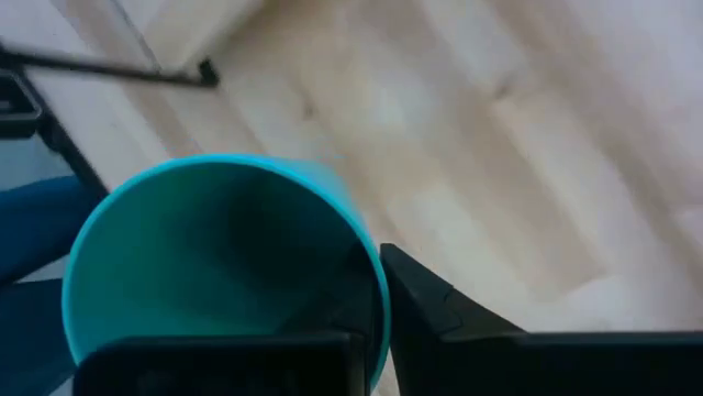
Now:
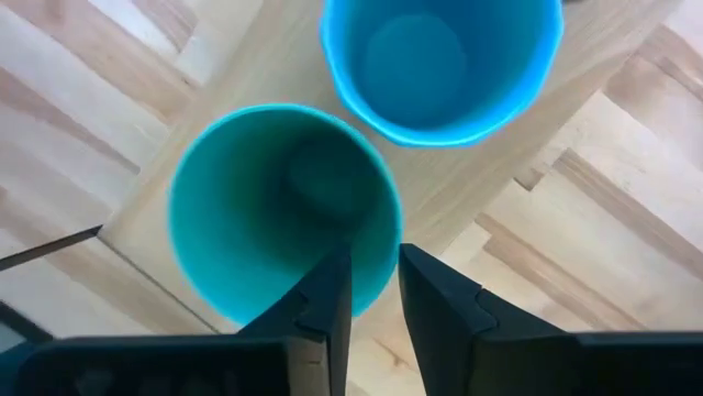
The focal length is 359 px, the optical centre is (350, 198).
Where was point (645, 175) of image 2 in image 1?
out of view
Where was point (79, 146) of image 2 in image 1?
out of view
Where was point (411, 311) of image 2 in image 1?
on the gripper
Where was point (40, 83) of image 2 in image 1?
out of view
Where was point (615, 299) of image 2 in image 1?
[640, 88]
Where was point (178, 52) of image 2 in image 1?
out of view
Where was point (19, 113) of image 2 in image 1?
out of view
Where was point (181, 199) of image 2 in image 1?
moved
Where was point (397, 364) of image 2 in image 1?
[308, 115]
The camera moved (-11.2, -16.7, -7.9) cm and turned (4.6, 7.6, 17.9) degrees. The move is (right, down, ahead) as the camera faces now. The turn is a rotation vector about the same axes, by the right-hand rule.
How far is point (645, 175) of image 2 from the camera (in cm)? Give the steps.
Match in image 1: out of view, so can't triangulate
Depth by eye ~ 27.1 cm
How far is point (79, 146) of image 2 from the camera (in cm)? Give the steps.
Match in image 1: out of view, so can't triangulate
Depth by eye ~ 29.9 cm
